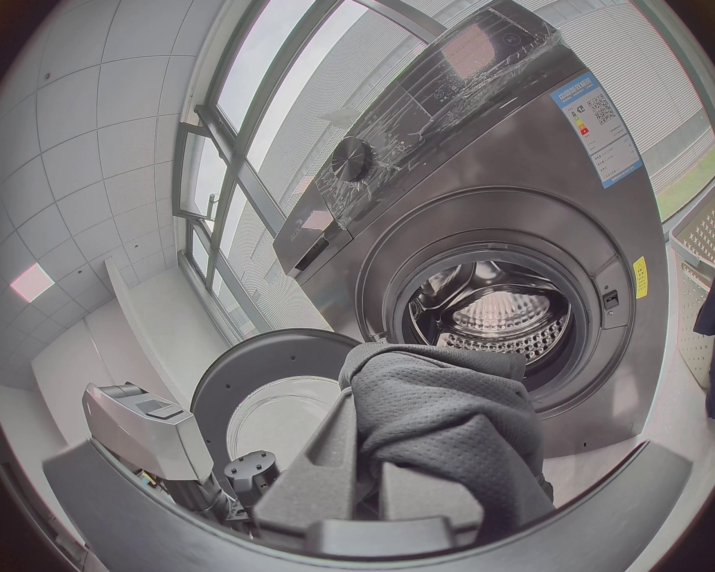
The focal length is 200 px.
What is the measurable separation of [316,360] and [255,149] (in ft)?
5.695

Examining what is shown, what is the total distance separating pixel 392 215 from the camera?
0.847ft

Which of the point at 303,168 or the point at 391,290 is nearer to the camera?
the point at 391,290

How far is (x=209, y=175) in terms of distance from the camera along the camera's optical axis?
1.749 meters

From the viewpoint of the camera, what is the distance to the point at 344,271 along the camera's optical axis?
35.7 centimetres

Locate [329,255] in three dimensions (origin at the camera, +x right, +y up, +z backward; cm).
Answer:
(-4.9, 5.3, -35.5)

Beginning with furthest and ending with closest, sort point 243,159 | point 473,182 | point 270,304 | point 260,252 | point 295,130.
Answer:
point 270,304, point 260,252, point 243,159, point 295,130, point 473,182

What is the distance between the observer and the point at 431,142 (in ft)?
0.604

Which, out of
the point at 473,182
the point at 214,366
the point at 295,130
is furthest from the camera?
the point at 295,130

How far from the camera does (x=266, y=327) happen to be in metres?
2.528

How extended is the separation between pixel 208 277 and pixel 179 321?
36.76 inches

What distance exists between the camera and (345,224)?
0.987ft

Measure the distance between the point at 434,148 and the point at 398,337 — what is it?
1.009 ft

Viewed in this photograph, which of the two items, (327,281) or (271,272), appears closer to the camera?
(327,281)

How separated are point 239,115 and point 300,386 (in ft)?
6.714

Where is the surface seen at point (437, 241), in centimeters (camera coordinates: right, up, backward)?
(10.4, 5.8, -25.0)

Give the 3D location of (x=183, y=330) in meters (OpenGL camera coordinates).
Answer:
(-2.957, -0.761, -2.771)

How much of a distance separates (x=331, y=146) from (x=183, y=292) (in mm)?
3688

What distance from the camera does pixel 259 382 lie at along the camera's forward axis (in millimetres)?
316

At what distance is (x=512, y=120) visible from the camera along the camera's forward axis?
5.18 inches

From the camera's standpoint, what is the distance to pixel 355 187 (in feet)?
0.846

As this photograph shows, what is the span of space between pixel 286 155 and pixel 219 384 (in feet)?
4.710

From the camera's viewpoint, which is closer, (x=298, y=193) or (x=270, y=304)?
(x=298, y=193)
